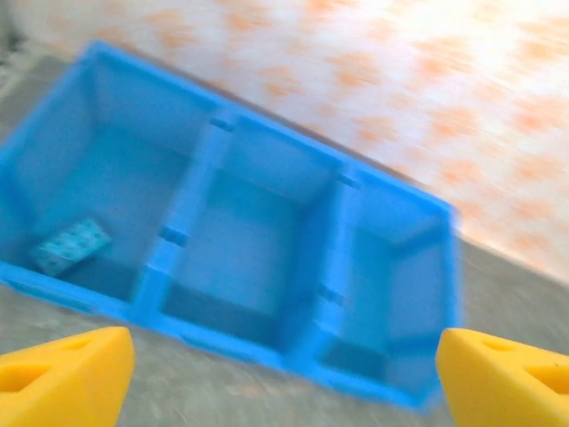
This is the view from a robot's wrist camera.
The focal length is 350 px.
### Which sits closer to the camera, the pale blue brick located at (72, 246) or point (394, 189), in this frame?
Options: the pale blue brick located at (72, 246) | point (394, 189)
the pale blue brick located at (72, 246)

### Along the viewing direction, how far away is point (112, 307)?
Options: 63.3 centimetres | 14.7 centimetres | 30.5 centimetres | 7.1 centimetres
30.5 centimetres

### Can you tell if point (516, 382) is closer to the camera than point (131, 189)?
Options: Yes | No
Yes

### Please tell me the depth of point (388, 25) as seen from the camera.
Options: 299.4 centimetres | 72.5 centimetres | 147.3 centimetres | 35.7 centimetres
35.7 centimetres

